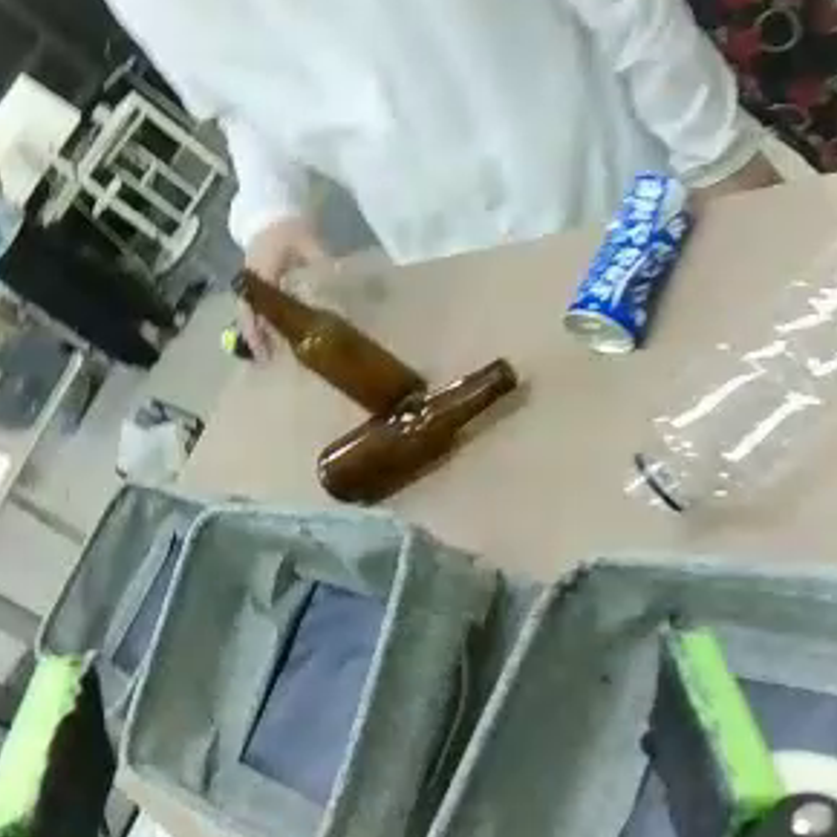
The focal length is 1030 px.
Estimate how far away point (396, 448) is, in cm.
81.4
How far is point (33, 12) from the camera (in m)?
5.397
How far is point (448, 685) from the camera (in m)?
0.581
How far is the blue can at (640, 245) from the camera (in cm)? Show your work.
Actual size ≈ 13.5 cm
Edge pixels: (594, 348), (672, 177)
Size in the image = √((672 - 594)² + (348 - 177)²) = 188 px
Distance = focal length × actual size / size in the image = 1030 × 13.5 / 188 = 74.0 cm
